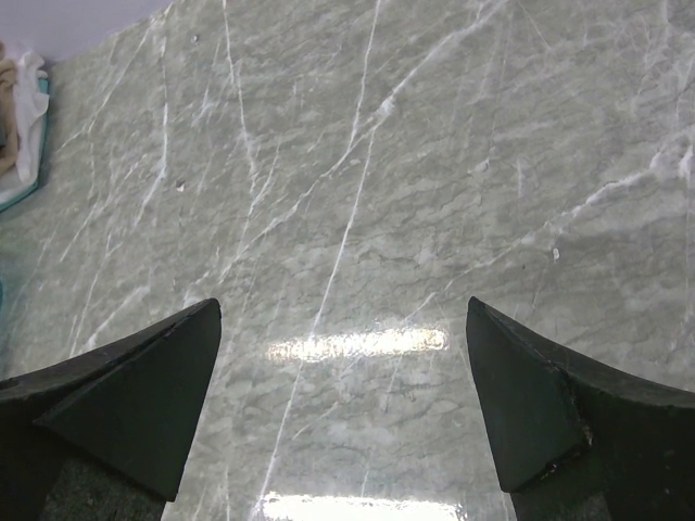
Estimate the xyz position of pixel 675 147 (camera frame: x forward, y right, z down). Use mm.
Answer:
(261, 198, -69)

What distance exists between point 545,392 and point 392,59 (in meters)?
0.352

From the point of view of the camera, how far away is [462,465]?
0.264 m

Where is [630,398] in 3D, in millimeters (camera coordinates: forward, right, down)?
(67, 43, 22)

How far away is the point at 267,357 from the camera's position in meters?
0.345

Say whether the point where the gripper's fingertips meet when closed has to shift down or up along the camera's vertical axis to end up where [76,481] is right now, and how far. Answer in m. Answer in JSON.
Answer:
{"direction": "down", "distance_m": 0.021}

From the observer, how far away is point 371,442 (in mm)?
291

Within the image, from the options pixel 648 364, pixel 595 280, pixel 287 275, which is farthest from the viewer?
pixel 287 275

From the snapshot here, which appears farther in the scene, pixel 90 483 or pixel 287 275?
pixel 287 275

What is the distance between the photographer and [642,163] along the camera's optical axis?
0.267 meters

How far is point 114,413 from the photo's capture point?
0.282ft

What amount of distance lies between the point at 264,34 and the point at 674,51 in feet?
1.223

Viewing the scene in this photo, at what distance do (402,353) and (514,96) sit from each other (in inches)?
8.14

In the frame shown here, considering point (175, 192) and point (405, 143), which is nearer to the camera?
point (405, 143)

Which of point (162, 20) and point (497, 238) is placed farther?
point (162, 20)

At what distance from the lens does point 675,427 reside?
0.051m

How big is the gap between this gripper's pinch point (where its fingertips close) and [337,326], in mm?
181

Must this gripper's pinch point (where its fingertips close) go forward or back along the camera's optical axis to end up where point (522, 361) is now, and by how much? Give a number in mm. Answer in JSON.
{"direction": "back", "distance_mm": 51}

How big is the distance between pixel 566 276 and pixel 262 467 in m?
0.257

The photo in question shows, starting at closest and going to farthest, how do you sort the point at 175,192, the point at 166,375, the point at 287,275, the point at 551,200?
1. the point at 166,375
2. the point at 551,200
3. the point at 287,275
4. the point at 175,192

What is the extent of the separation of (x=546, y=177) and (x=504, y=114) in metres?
0.061

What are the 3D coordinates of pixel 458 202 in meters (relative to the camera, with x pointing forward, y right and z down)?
(0.312, 0.075, -0.041)

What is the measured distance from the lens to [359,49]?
0.394 m

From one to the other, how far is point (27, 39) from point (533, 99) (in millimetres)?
711

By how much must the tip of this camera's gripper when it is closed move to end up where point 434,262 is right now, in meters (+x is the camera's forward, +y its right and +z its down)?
(0.158, 0.062, -0.016)

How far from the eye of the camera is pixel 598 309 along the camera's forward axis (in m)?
0.255

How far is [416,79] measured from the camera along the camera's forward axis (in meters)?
0.358
